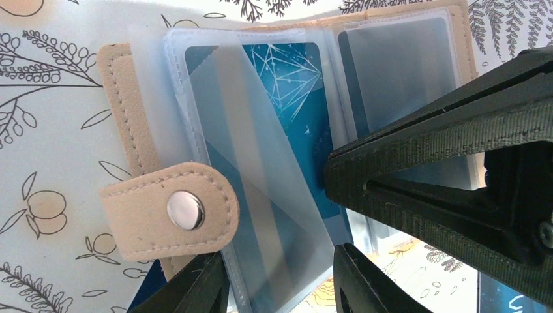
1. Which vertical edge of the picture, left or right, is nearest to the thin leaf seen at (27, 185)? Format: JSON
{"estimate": "left"}
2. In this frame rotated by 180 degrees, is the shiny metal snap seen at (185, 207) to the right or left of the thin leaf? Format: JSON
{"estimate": "left"}
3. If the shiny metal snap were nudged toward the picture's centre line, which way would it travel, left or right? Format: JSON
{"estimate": "right"}
